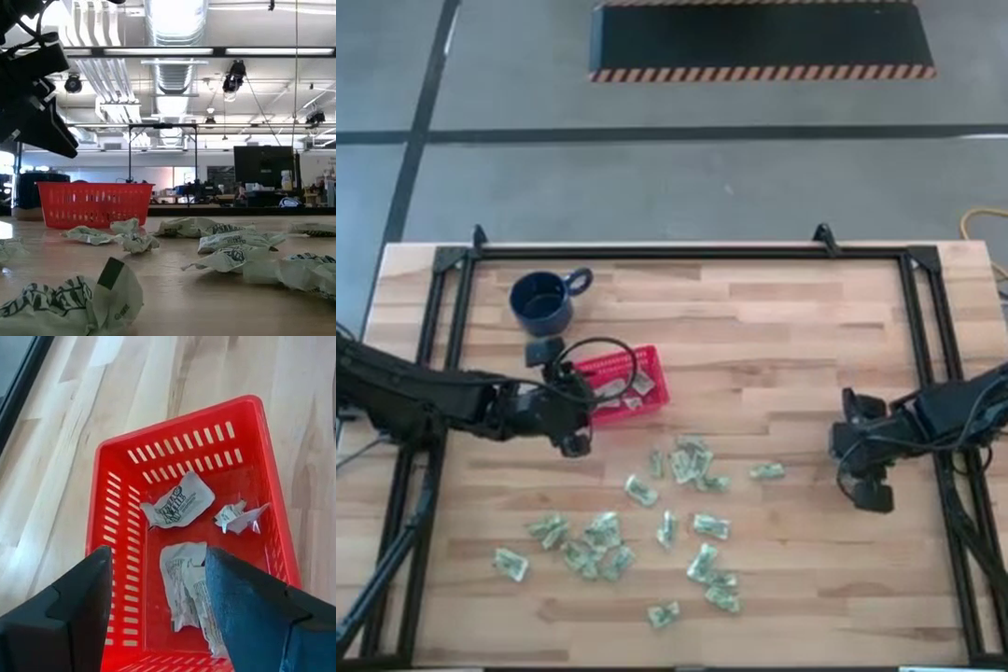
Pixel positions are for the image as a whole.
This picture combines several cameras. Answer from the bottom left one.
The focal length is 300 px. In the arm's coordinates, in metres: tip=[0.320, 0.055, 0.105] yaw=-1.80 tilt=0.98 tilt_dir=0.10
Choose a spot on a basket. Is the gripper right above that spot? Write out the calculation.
Basket: pixel (125, 522)
Spot straight below the gripper: (220, 616)
Offset right in the picture ≈ -0.052 m
Offset up in the picture ≈ 0.065 m
Picture right, in the arm's axes = (cos(yaw), sin(yaw)) = (cos(-1.80), sin(-1.80)) = (-0.227, -0.974)
Picture up, in the arm's axes = (-sin(yaw), cos(yaw)) = (0.974, -0.227)
Move = offset right × picture right + offset up × picture up = -0.052 × (-0.227, -0.974) + 0.065 × (0.974, -0.227) = (0.075, 0.036) m
Target = tip + move = (0.320, 0.055) + (0.075, 0.036) = (0.395, 0.091) m
Distance to move = √(0.075² + 0.036²) = 0.083 m
Lined up (within 0.02 m)? 0.083 ≥ 0.02, so no
